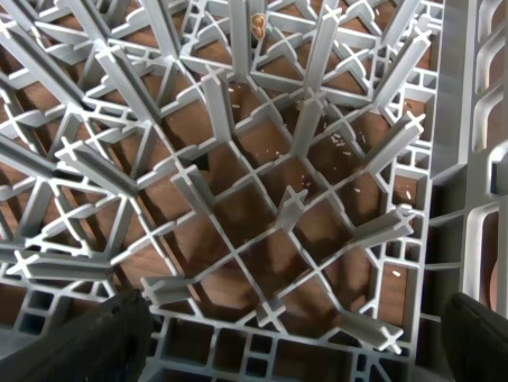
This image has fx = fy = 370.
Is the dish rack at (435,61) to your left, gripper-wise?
No.

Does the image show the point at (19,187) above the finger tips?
Yes.

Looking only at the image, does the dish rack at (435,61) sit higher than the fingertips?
Yes.

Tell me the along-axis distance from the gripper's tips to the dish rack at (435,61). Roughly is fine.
24 cm.

